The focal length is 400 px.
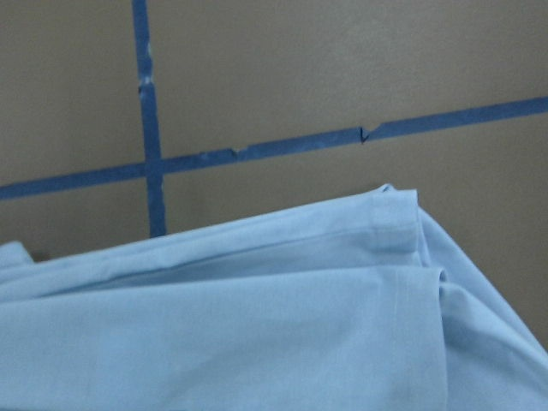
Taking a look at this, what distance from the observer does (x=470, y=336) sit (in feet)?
0.651

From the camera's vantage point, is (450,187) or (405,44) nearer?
(450,187)

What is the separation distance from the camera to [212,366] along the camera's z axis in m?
0.209

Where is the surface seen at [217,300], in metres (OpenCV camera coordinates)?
(-0.031, 0.051, 0.212)

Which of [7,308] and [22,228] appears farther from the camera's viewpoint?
[22,228]

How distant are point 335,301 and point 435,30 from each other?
0.179m

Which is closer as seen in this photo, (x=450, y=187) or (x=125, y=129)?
(x=450, y=187)

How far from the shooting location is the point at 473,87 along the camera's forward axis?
0.235 metres

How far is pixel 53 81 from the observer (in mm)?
255

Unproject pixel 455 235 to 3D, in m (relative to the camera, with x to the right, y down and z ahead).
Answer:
(0.097, 0.017, 0.213)

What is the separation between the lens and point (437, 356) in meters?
0.193

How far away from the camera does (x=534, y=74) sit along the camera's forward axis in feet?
0.771

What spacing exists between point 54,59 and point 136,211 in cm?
12.3

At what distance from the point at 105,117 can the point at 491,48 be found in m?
0.241

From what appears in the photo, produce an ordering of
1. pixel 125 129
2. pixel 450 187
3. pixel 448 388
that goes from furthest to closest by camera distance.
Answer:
pixel 125 129
pixel 450 187
pixel 448 388

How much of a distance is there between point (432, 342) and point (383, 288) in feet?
0.112

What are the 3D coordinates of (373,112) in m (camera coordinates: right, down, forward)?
(0.059, -0.054, 0.235)

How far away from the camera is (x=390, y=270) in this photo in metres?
0.206

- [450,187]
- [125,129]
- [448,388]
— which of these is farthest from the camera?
[125,129]

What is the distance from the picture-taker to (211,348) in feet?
0.687

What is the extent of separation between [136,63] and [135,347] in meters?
0.173

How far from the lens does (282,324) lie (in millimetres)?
207

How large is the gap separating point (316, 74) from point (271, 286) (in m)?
0.132
